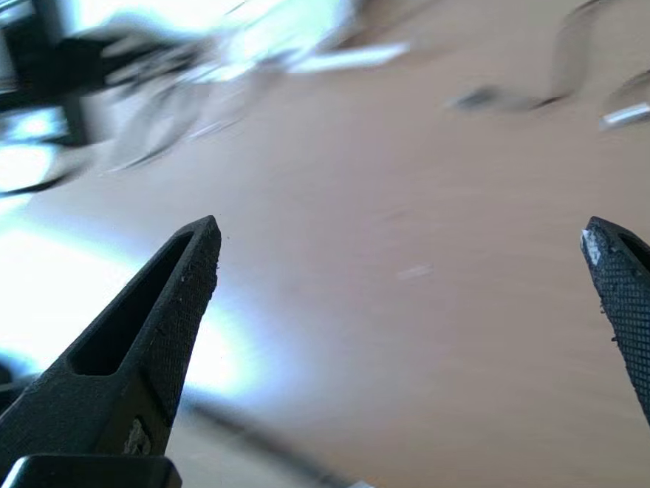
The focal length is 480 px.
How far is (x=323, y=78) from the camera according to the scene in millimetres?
628

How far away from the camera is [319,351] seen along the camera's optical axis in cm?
44.3

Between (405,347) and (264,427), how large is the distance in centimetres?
15.6

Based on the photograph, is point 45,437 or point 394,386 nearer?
point 45,437

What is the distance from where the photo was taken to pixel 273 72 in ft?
2.33

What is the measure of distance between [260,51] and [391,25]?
0.661ft

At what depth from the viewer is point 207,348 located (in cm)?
53.7

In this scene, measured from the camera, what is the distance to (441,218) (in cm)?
42.5

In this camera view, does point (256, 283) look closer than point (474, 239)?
No

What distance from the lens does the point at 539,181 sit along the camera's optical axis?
0.38 metres

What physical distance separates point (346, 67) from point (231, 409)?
0.42 meters

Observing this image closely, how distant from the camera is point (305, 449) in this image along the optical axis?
40.7cm

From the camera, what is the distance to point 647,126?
13.62 inches

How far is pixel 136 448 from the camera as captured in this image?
7.7 centimetres

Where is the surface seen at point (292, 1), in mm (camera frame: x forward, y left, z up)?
(691, 47, 347)

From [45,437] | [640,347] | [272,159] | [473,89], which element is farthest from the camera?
[272,159]

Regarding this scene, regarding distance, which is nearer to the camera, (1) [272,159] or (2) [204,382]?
(2) [204,382]

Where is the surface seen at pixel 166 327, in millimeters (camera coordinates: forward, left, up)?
(88, 28, -15)

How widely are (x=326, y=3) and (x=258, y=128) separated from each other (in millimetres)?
186

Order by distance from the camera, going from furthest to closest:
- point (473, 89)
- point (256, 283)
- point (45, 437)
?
1. point (256, 283)
2. point (473, 89)
3. point (45, 437)

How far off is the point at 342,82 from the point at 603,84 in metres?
0.31

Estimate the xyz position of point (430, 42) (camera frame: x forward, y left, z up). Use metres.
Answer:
(0.534, -0.120, 0.228)

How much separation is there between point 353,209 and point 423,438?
0.23 m
